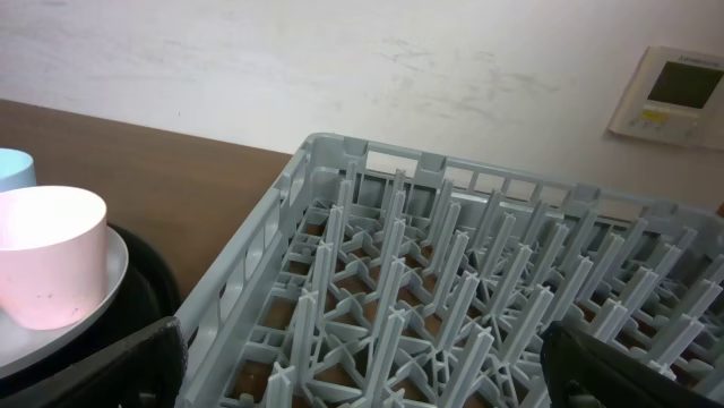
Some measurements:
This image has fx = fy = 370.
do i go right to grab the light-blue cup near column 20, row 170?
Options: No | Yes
No
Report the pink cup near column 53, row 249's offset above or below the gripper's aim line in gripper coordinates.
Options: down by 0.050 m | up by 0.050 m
down by 0.050 m
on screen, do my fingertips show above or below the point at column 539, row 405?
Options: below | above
above
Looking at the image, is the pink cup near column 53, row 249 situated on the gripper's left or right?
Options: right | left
left
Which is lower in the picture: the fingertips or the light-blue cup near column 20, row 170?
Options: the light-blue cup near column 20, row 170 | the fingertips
the fingertips
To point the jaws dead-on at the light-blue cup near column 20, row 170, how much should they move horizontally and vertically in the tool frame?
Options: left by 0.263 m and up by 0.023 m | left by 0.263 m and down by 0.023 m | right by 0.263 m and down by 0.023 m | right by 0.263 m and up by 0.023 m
left by 0.263 m and down by 0.023 m
